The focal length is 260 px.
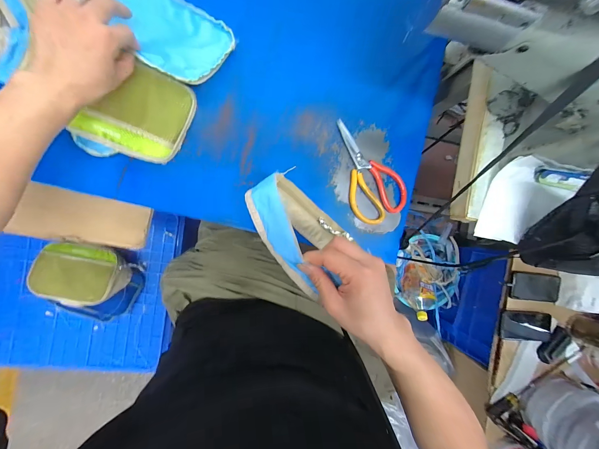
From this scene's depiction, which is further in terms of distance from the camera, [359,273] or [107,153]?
[107,153]

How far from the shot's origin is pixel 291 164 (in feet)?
1.520

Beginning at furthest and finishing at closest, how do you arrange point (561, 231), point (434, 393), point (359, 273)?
point (561, 231), point (434, 393), point (359, 273)

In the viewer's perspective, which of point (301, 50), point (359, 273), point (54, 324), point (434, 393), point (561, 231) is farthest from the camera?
point (54, 324)

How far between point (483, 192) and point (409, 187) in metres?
0.121

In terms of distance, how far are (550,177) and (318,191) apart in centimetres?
36.4

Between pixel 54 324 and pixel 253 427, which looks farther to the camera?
pixel 54 324

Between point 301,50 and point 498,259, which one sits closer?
point 301,50

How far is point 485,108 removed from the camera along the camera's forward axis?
16.40 inches

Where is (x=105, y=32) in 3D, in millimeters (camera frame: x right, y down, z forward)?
(-230, -228, 307)

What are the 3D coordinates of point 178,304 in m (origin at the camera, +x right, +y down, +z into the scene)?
(-0.229, 0.151, 0.489)

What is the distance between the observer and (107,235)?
43.6 cm

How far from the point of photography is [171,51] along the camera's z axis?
1.295ft

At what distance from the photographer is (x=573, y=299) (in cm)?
75.2

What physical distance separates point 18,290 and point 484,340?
54.47 inches

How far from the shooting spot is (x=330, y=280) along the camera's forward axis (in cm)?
30.3

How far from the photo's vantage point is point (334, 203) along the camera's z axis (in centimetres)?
47.1

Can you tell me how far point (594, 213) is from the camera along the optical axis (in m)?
0.342

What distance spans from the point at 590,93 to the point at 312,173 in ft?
1.181

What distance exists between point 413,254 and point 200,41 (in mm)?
915

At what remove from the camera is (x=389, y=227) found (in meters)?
0.488

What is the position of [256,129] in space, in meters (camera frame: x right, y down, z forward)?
(-0.073, -0.161, 0.438)

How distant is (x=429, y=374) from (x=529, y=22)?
0.370 meters
